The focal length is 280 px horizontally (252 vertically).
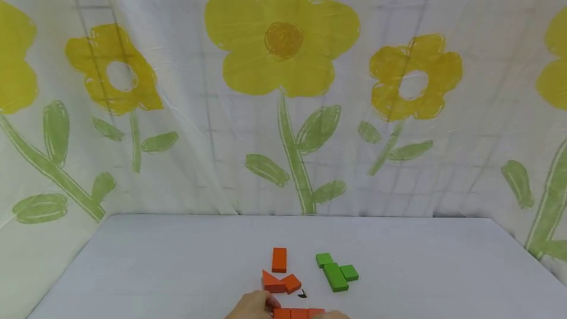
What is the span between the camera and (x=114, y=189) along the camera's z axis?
66.2 cm

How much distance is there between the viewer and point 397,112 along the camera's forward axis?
1.988 ft

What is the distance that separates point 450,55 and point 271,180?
44.6cm

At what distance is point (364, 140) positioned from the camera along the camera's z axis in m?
0.643

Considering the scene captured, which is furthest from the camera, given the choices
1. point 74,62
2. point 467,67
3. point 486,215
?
point 486,215

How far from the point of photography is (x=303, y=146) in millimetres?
637

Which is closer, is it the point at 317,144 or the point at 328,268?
the point at 328,268

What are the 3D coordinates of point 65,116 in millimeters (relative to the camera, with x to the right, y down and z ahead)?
(-445, -97, 546)

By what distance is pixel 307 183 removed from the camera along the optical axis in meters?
0.690

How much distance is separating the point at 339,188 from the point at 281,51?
1.193 feet

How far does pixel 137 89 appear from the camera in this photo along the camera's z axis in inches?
21.04

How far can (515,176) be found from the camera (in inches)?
26.30

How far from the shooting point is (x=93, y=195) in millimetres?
640

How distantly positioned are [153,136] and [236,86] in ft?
0.725

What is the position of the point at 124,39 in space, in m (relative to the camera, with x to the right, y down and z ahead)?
(-0.284, -0.239, 0.490)

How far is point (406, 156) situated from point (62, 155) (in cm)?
73.7

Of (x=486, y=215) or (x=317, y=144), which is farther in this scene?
(x=486, y=215)

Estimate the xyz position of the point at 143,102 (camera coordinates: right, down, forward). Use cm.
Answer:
(-28.2, -12.8, 55.1)

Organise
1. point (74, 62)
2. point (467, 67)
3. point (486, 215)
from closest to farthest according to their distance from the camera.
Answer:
1. point (74, 62)
2. point (467, 67)
3. point (486, 215)

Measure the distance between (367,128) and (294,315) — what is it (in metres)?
0.434

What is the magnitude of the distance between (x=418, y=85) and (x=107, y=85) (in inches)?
23.70

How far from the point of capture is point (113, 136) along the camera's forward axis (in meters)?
0.573
